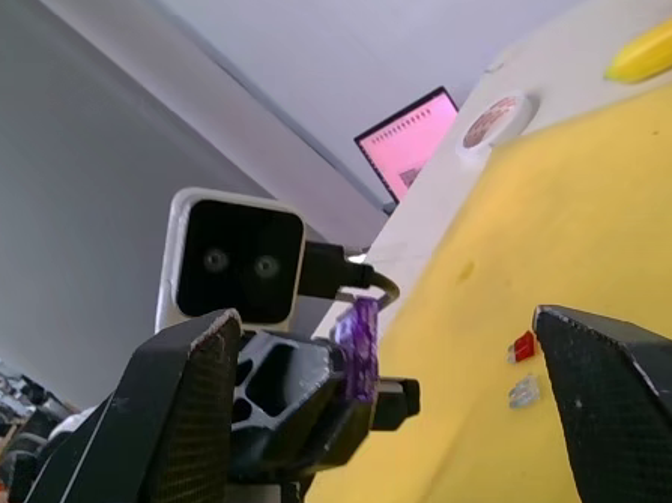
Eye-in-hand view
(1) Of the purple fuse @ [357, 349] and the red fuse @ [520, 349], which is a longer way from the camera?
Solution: the red fuse
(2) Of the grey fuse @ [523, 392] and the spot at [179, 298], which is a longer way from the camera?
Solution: the grey fuse @ [523, 392]
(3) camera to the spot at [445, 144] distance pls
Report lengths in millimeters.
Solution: 793 millimeters
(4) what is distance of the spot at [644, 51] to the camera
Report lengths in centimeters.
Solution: 49.7 centimeters
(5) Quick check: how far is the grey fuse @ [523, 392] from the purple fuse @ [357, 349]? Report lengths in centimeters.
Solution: 20.6 centimeters
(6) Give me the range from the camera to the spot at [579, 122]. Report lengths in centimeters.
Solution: 51.4 centimeters
